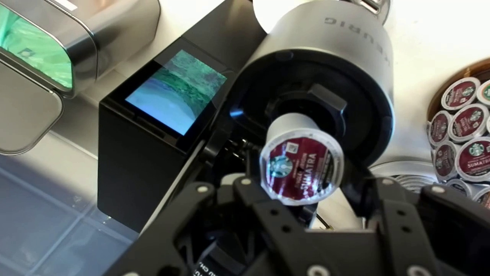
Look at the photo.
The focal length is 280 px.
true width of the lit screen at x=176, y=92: 5.6 centimeters
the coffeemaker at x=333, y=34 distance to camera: 18.2 centimeters
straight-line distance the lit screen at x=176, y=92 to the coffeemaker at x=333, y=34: 14.3 centimeters
